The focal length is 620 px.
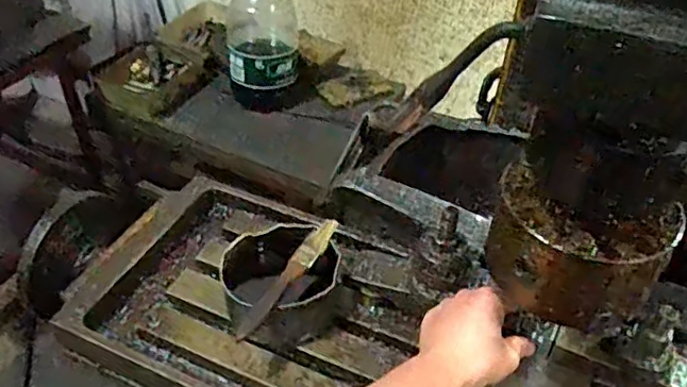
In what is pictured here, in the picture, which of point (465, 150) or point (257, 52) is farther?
point (257, 52)

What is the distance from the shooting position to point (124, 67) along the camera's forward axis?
64.68 inches

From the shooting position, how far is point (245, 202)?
0.724 meters

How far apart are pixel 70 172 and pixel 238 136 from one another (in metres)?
0.654

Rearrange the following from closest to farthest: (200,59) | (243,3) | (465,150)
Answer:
1. (465,150)
2. (243,3)
3. (200,59)

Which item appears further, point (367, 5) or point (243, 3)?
point (367, 5)

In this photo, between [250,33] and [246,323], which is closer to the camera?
[246,323]

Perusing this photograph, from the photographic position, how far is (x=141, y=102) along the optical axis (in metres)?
1.601

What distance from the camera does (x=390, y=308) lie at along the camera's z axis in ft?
1.953

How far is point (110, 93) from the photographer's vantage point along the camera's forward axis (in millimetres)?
1638

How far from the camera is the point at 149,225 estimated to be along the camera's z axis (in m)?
0.682

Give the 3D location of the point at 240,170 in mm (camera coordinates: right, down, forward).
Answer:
(-263, -58, 1580)

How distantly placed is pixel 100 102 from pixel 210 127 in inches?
12.68

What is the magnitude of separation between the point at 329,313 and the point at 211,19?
59.88 inches

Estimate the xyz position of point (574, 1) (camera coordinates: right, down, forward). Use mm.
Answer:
(112, -93, 299)

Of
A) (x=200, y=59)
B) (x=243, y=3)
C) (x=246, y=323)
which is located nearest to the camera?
(x=246, y=323)

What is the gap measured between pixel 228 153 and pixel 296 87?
244 millimetres

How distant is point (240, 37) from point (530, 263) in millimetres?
1271

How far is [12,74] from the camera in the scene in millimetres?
1539

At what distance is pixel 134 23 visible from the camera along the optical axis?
6.953ft

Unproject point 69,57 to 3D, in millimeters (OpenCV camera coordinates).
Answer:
(-704, -348, 1588)

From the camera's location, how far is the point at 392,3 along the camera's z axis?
172.1 centimetres

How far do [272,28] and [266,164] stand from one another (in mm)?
344
